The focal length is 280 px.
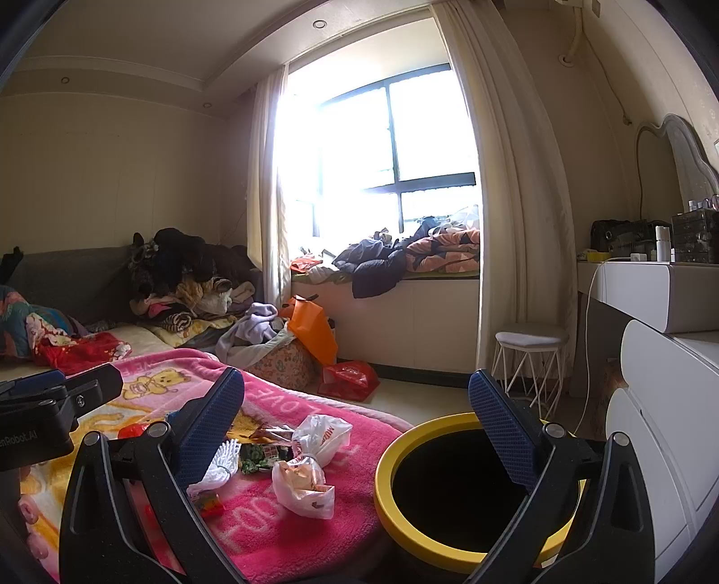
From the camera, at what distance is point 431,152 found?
2093mm

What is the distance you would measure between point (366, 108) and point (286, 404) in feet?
9.27

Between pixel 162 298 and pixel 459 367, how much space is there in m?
1.89

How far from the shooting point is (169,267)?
1.52 metres

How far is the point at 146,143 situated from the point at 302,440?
2.96 metres

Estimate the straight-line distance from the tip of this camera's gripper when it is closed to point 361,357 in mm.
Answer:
1725

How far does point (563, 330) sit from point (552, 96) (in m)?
1.27

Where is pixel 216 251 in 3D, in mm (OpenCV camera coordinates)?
(-1063, -329, 1875)

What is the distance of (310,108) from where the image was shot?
2574 millimetres

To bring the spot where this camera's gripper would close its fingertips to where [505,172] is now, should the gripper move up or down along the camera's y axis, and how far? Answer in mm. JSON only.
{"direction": "up", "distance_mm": 640}

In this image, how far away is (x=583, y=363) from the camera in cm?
102.3

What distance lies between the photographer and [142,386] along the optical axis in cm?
52.3

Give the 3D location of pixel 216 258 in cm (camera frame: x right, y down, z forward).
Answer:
(-102.9, -26.5, 181.3)

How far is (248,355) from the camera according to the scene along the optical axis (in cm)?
145.6

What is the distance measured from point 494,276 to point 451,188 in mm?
1209

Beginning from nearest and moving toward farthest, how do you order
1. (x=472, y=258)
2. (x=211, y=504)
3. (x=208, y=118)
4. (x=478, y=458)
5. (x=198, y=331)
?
(x=211, y=504)
(x=478, y=458)
(x=472, y=258)
(x=198, y=331)
(x=208, y=118)

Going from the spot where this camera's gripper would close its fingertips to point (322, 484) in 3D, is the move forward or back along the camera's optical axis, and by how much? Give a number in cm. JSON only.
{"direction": "forward", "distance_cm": 11.2}

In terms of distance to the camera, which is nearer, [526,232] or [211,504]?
[211,504]

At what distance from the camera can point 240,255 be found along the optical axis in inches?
80.63

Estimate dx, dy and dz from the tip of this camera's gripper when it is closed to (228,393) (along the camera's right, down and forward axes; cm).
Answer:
(-5.1, 0.2, -3.5)

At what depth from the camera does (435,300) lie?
1.52m

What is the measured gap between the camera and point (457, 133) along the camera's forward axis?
194.9 centimetres

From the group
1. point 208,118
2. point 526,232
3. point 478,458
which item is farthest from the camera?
point 208,118

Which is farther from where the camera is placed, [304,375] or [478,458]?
[304,375]

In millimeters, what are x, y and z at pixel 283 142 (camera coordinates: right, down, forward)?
(-604, -1238, 1940)

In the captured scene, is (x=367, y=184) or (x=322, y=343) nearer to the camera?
(x=322, y=343)

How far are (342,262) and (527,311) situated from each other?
123.6cm
